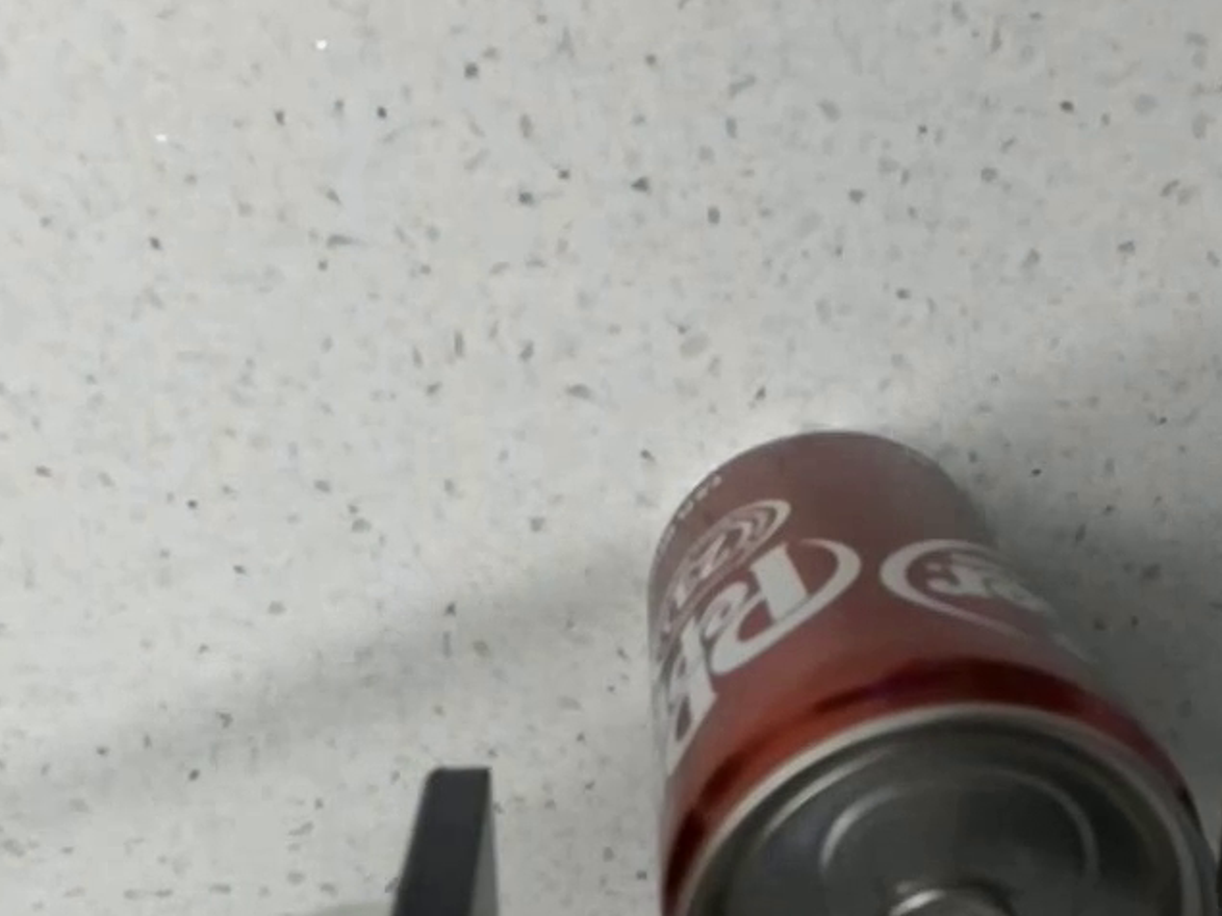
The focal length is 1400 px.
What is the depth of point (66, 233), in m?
0.215
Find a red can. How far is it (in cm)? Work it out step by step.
Pixel: (940, 911)
Endpoints: (667, 790), (1172, 766)
Apparent span = sqrt((1172 - 667)**2 + (790 - 766)**2) = 506 px
Physical span ~ 5.0 cm
Depth = focal length * physical span / apparent span = 1400 * 5.0 / 506 = 13.8 cm
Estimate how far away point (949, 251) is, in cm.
21.5
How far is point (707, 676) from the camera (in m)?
0.162
